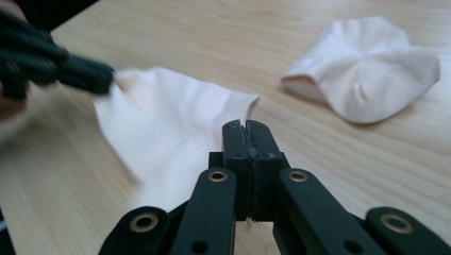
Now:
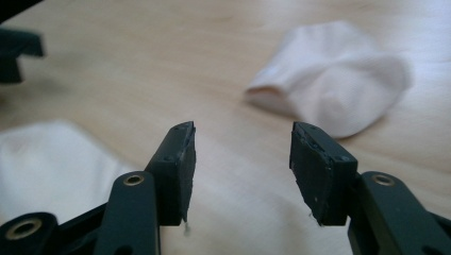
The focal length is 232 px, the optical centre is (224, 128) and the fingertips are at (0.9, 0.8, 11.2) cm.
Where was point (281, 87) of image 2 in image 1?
[313, 77]
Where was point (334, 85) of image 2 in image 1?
[364, 76]
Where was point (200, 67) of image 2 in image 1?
[242, 57]
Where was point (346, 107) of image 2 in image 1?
[372, 97]
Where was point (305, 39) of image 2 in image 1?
[341, 33]
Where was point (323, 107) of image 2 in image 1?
[352, 96]
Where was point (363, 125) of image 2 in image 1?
[388, 114]
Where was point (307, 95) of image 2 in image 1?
[338, 84]
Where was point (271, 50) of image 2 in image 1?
[309, 42]
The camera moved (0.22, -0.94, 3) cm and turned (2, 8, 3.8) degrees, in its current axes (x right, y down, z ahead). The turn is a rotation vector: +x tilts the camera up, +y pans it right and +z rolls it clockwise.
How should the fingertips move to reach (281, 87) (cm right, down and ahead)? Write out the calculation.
Match in image 1: (313, 77)
Lens distortion: small
Corrected for the turn = (313, 77) rotated by (-2, -8, -3.8) degrees = (274, 83)
Parallax in x = 274 - 281 = -7 px, too small to triangulate
Depth by eye ≈ 15.8 cm
Right of the camera = (x - centre x) × depth / focal length = (281 - 224) × 15.8 / 232 = 3.9 cm
Down from the camera = (y - centre y) × depth / focal length = (87 - 128) × 15.8 / 232 = -2.8 cm
Offset = (right, down, depth) - fingertips = (3.9, -2.8, 15.8) - (0.9, 0.8, 11.2) = (3.0, -3.6, 4.6) cm
Between the fingers? no
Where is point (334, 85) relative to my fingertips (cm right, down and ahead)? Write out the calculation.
Match in image 1: (364, 76)
Lens distortion: small
Corrected for the turn = (364, 76) rotated by (-2, -8, -3.8) degrees = (319, 80)
Parallax in x = 319 - 334 = -15 px
Pixels from centre = 319 - 224 = 95 px
Depth = (focal length × move right - pixels from centre × move ahead) / parallax = (232 × 0.22 - 95 × 3) / (-15) = (51.04 - 285) / (-15) = -233.96 / (-15) = 15.6 cm
Right of the camera = (x - centre x) × depth / focal length = (334 - 224) × 15.6 / 232 = 7.4 cm
Down from the camera = (y - centre y) × depth / focal length = (85 - 128) × 15.6 / 232 = -2.9 cm
Offset = (right, down, depth) - fingertips = (7.4, -2.9, 15.6) - (0.9, 0.8, 11.2) = (6.5, -3.7, 4.4) cm
Between the fingers? no
